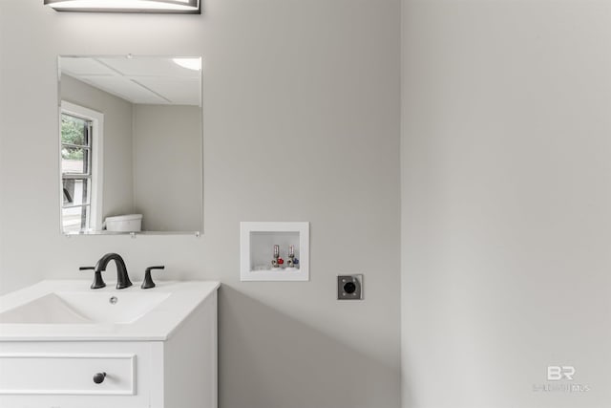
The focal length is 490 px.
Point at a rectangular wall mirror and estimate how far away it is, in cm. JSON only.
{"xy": [131, 145], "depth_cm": 206.3}
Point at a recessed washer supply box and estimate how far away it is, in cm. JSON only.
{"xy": [264, 250], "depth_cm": 210.1}
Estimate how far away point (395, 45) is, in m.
2.050
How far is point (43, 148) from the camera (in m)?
2.067
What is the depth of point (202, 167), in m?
2.058
